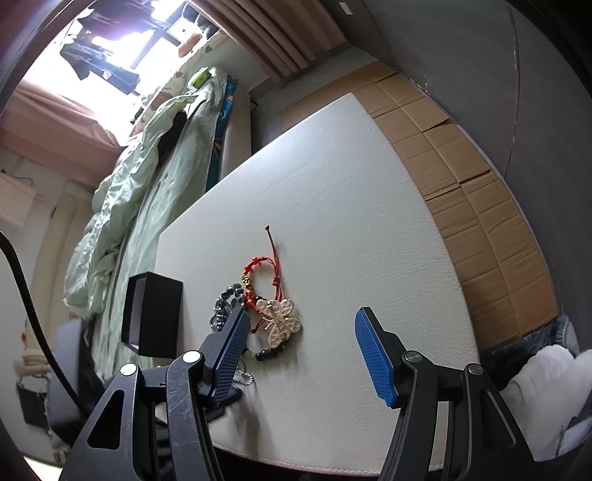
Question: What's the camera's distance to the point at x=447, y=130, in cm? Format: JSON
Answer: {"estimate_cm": 55.7}

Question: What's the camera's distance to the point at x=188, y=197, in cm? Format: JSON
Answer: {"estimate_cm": 53.4}

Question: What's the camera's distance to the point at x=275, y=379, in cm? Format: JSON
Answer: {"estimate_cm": 16.9}

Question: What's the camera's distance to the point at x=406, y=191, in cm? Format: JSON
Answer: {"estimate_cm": 15.0}

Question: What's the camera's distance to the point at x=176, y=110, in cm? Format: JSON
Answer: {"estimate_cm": 63.9}

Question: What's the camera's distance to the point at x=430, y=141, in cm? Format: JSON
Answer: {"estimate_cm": 59.0}

